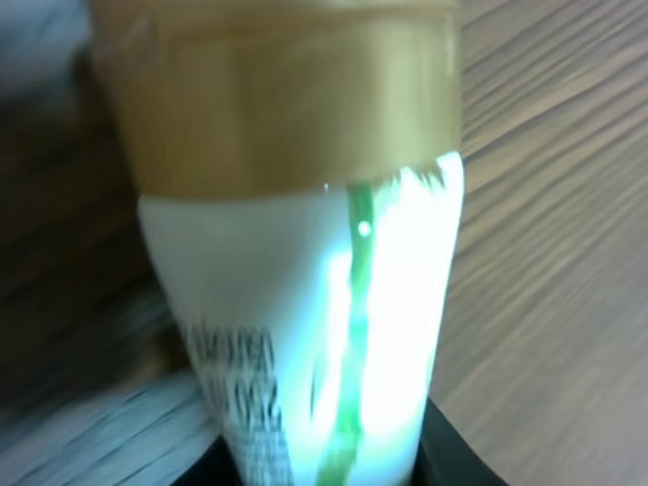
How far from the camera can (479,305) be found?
6.39 inches

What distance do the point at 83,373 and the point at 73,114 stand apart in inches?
2.06

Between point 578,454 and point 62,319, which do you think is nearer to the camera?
point 62,319

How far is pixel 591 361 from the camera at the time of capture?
227 mm

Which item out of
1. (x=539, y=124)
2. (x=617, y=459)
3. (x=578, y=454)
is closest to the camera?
(x=539, y=124)

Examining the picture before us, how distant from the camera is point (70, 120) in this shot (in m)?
0.080

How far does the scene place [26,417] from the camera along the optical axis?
8.9cm

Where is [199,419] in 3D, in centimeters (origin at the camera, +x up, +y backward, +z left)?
(-4.4, -10.9, 3.1)

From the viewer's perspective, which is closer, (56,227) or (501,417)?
(56,227)

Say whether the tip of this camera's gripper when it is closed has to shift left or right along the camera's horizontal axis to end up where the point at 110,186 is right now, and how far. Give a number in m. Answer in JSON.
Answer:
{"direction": "left", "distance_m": 0.045}

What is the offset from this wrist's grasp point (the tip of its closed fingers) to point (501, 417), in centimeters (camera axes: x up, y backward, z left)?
(-4.3, -9.5, -7.5)

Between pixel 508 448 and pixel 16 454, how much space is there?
192 mm

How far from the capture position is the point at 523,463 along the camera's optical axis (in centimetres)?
21.4

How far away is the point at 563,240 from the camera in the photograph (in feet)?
0.600

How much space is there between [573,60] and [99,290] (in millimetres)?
172

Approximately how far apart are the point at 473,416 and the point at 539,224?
0.271 ft

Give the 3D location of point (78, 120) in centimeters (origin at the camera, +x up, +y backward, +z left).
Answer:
(2.2, -8.1, 4.5)

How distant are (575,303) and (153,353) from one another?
0.616 ft

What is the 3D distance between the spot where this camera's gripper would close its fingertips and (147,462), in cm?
5.0

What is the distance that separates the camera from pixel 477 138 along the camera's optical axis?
13.9 cm

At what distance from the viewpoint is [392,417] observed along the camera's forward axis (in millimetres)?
64

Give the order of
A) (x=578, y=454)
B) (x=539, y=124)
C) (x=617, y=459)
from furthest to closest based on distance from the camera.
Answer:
(x=617, y=459)
(x=578, y=454)
(x=539, y=124)

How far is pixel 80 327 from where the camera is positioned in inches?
3.54

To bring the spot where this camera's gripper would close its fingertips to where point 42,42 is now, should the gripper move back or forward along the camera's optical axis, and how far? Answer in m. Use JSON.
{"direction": "back", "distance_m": 0.019}

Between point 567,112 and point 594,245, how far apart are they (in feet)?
0.233

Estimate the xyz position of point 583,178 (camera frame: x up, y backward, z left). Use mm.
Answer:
(27, -180, -110)

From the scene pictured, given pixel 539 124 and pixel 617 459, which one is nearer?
pixel 539 124
